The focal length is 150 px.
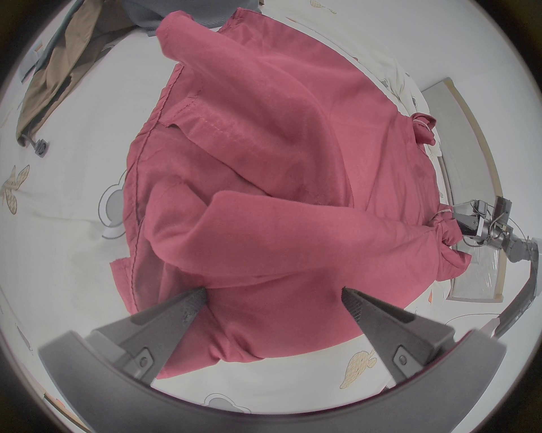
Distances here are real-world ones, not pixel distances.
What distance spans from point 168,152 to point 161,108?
0.038 metres

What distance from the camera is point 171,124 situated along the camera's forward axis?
7.0cm

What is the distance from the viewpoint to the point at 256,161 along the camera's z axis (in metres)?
0.085

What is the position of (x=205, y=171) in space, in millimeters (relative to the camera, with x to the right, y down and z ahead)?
(-37, -26, 77)

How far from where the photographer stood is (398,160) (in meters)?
0.162

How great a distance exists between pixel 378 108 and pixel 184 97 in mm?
239

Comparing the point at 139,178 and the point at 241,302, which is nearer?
the point at 139,178

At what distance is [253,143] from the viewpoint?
82mm

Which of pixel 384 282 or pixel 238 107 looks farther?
pixel 384 282

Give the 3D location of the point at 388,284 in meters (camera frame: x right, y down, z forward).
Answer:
(0.117, 0.066, 0.113)

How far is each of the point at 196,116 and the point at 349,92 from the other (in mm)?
176

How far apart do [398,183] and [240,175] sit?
0.202 m

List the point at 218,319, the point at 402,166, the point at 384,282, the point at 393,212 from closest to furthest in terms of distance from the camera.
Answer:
1. the point at 218,319
2. the point at 384,282
3. the point at 393,212
4. the point at 402,166

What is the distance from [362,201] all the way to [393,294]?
10.3 cm

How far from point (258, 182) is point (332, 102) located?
12.8 centimetres

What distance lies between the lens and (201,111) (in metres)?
0.078

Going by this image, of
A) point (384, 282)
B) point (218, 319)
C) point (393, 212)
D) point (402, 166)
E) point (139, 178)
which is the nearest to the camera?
point (139, 178)

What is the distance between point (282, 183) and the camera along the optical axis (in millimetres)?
91

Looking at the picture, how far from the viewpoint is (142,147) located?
6.2 centimetres

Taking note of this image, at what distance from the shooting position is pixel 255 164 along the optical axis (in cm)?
8.5

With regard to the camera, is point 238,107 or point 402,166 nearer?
point 238,107

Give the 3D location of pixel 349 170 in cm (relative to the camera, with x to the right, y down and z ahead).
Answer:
(6.8, -4.1, 11.5)

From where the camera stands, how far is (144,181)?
64 millimetres
